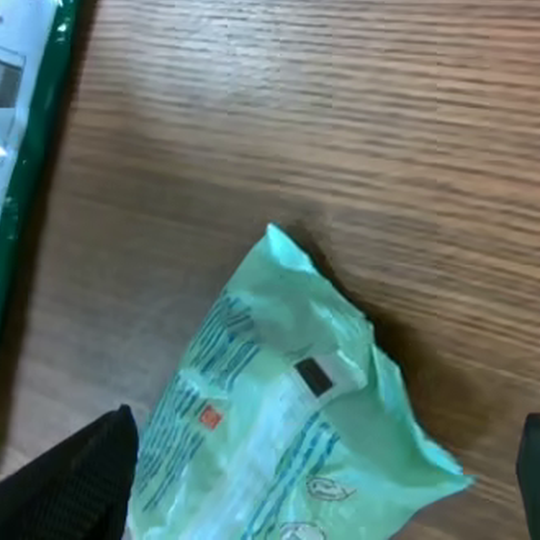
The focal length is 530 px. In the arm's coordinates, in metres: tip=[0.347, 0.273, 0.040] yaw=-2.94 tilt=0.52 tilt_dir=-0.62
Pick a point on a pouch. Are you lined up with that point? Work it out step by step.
Pouch: at (285, 426)
Where the gripper would land: (379, 383)
Gap right in the image ≈ -0.019 m
Gap up in the image ≈ -0.009 m
Image right, in the arm's axes = (cos(yaw), sin(yaw)) = (cos(-2.94), sin(-2.94)) = (-0.980, -0.200)
Image up, in the arm's axes = (-sin(yaw), cos(yaw)) = (0.200, -0.980)
Move = gap right × image right + gap up × image up = -0.019 × (-0.980, -0.200) + (-0.009) × (0.200, -0.980) = (0.017, 0.013) m
New position = tip + move = (0.347, 0.273) + (0.017, 0.013) = (0.364, 0.286) m
Distance to move = √(0.017² + 0.013²) = 0.021 m
Lined up (within 0.02 m)? 0.021 ≥ 0.02, so no
